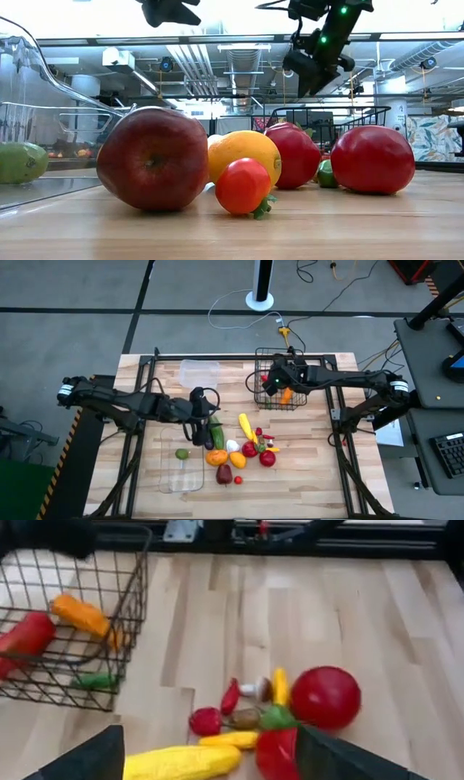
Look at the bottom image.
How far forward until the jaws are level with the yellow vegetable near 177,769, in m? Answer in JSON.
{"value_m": 0.187}
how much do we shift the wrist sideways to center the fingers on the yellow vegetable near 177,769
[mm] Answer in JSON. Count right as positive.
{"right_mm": -11}
